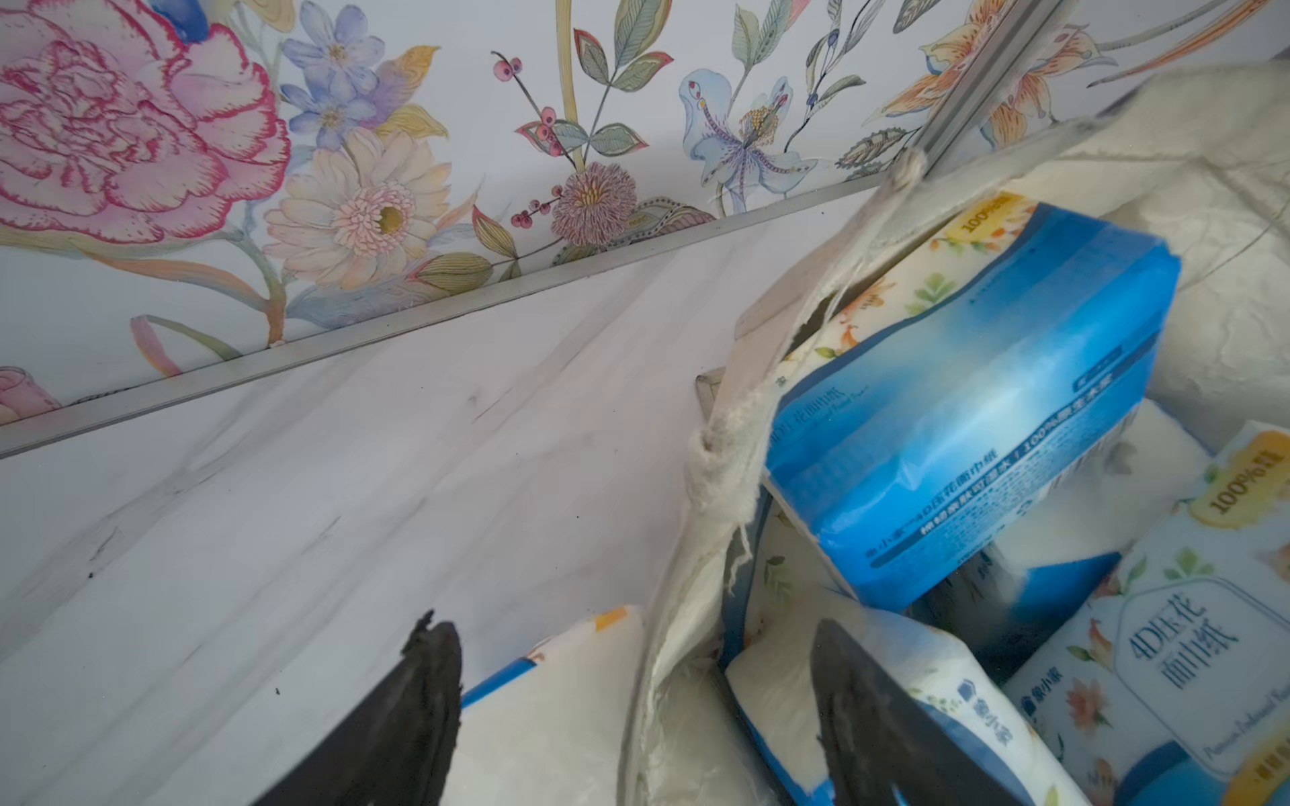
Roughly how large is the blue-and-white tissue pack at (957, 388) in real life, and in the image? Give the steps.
True span ≈ 13.0 cm
Edges: (798, 524), (1141, 233)
Apparent span = √((1141 − 798)² + (524 − 233)²) = 450 px
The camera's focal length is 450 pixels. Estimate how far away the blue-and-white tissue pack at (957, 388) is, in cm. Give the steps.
Distance from the camera = focal length × true span ÷ apparent span = 450 × 13.0 ÷ 450 = 13.0 cm
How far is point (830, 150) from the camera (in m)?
0.531
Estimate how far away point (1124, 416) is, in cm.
16.6
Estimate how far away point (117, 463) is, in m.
0.307
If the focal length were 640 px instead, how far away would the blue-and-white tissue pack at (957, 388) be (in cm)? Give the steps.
Distance from the camera = focal length × true span ÷ apparent span = 640 × 13.0 ÷ 450 = 18.5 cm
